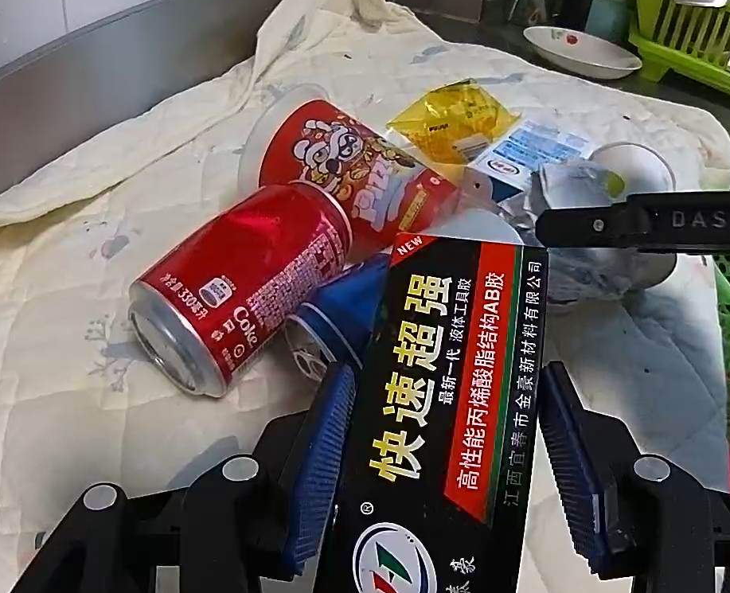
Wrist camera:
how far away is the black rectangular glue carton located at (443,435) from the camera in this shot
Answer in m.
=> Its depth is about 0.105 meters.
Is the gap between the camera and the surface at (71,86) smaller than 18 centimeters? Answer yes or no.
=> No.
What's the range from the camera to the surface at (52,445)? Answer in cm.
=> 20.1 centimeters or so.
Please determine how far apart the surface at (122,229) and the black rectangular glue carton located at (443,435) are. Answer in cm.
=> Looks like 28.8 centimeters.
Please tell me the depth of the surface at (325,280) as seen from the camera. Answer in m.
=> Depth: 0.236 meters.
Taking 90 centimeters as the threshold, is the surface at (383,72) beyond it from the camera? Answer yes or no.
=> No.
